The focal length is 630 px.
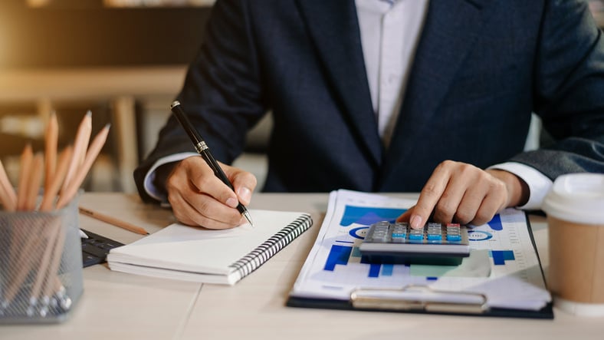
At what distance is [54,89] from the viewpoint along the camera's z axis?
2.86 metres

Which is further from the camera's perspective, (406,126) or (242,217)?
(406,126)

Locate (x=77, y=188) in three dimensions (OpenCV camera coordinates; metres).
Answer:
(-0.23, 0.02, 0.64)

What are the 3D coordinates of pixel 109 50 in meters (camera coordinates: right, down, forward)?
(-1.07, -0.67, 3.50)

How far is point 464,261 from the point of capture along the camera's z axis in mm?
723

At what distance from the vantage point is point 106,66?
3527 millimetres

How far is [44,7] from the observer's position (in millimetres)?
3443

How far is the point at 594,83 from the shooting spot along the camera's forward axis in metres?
1.13

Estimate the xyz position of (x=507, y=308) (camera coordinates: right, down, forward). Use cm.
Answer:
(20, 14, 62)

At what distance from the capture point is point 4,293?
618mm

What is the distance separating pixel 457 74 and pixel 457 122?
0.10 meters

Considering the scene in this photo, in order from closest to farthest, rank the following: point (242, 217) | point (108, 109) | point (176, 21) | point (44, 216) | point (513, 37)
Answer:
1. point (44, 216)
2. point (242, 217)
3. point (513, 37)
4. point (108, 109)
5. point (176, 21)

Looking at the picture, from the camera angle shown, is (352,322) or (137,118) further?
(137,118)

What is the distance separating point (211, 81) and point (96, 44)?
2463 millimetres

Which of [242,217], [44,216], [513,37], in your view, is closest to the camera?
[44,216]

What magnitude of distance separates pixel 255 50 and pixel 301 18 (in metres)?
0.12

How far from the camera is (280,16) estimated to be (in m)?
1.26

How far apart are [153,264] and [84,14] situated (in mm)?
3014

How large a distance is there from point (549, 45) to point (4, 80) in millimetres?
2737

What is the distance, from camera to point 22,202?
2.06 feet

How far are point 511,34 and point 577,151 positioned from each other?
0.99 feet

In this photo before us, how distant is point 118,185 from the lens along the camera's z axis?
327 centimetres
